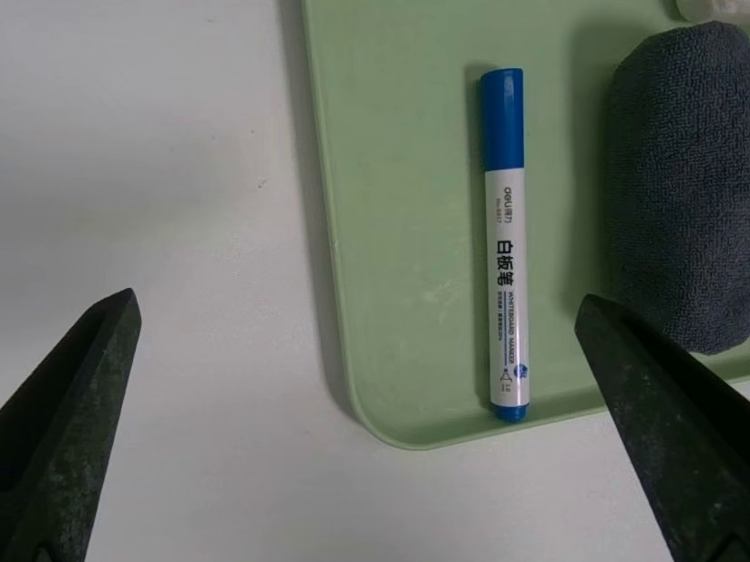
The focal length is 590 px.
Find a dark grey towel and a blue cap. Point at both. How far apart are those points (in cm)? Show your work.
Dark grey towel: pixel (687, 162), depth: about 22.0 cm
Blue cap: pixel (500, 85), depth: about 22.6 cm
Offset in the image plane: about 7.6 cm
Depth offset = 22.6 - 22.0 = 0.6 cm
Straight-line distance = sqrt(offset in the image plane^2 + depth offset^2) = sqrt(7.6^2 + 0.6^2) = 7.6 cm
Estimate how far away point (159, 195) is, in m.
0.222
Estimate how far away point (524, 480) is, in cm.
28.0
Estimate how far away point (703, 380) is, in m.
0.093
